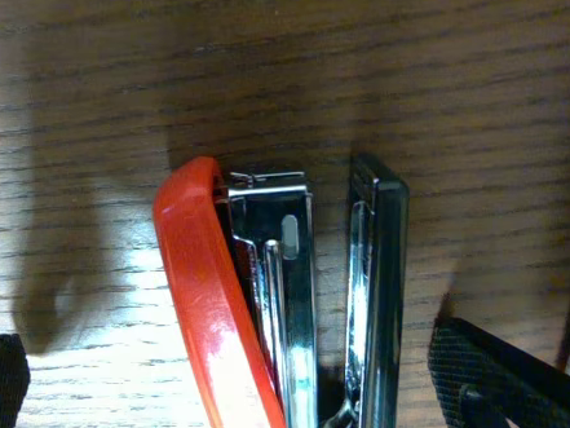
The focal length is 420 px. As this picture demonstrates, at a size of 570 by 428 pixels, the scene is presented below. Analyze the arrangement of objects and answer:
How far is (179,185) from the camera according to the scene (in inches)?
2.62

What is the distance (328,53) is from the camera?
2.91 inches

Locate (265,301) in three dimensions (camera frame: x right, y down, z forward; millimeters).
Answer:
(-4, 15, 74)

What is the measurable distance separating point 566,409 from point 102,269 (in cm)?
8.6

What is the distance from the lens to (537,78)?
0.259 ft

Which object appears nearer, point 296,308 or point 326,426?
point 296,308

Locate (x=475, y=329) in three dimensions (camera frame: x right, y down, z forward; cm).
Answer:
(4.1, 2.5, 9.7)

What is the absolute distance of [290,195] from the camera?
0.221ft

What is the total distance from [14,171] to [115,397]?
0.206 ft

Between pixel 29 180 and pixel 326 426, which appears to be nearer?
pixel 29 180

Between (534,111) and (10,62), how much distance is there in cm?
9.5

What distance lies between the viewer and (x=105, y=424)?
108 millimetres

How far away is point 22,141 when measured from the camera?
7.5 centimetres

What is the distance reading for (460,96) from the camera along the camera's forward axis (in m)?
0.079

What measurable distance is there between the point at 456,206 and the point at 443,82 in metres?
0.025

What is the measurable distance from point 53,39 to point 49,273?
50 millimetres

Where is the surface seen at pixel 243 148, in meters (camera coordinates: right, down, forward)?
(-0.008, -0.013, 0.080)

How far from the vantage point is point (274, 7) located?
7.0cm

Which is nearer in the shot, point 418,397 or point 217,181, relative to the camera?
point 217,181

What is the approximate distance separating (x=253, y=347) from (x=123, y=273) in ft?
0.116

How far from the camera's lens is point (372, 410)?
85 mm
